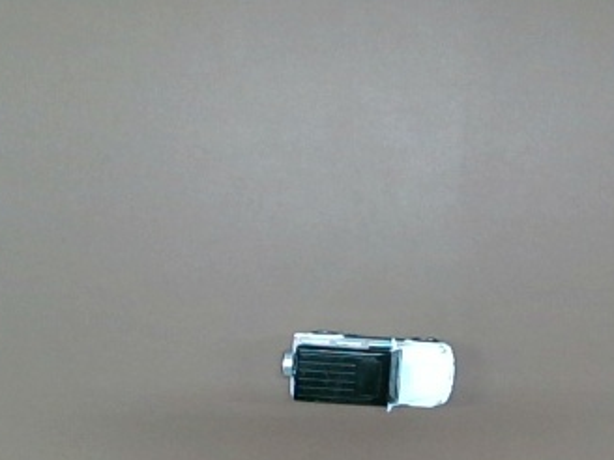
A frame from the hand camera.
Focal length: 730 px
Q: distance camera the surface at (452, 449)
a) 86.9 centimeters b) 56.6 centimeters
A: b
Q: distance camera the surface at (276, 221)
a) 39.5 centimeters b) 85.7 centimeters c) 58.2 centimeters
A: c
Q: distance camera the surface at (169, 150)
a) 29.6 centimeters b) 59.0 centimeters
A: b
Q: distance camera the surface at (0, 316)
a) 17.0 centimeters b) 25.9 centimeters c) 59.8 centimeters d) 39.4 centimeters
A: c
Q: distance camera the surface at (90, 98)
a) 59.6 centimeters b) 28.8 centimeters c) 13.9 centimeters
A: a
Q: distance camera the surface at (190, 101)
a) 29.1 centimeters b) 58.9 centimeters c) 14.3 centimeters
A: b
